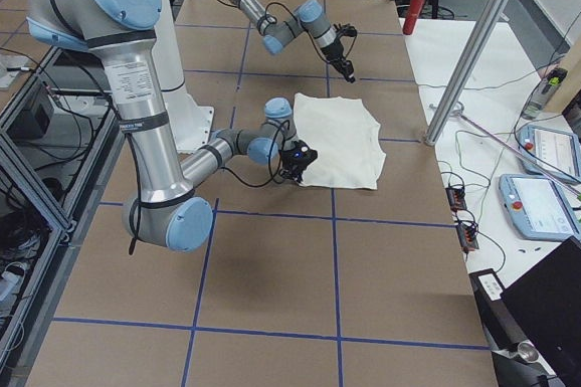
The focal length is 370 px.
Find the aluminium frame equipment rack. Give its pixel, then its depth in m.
(23, 190), 1.811 m
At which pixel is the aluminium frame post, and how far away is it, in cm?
(494, 7), 101.7 cm
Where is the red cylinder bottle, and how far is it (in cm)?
(416, 5), 198.5 cm
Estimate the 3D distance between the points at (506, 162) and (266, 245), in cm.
110.9
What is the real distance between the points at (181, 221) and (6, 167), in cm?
140.0
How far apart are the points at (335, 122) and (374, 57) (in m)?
0.54
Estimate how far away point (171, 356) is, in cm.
98.3
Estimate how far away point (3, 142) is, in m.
1.61
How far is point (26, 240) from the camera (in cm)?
199.9
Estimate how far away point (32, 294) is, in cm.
189.9
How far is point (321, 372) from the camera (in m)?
0.96
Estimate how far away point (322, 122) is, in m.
1.50
